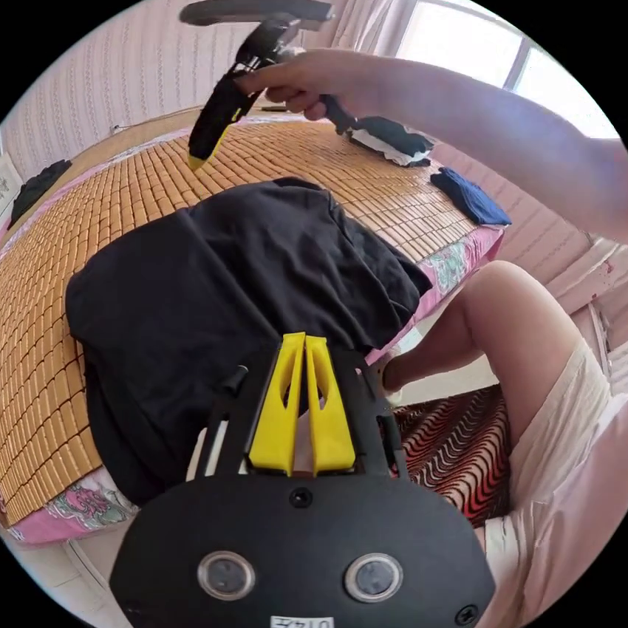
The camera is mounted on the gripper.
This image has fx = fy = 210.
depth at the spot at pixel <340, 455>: 6 centimeters
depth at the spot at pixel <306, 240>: 27 centimeters
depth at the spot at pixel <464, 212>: 56 centimeters
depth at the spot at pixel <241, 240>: 25 centimeters
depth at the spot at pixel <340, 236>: 29 centimeters
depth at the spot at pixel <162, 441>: 14 centimeters
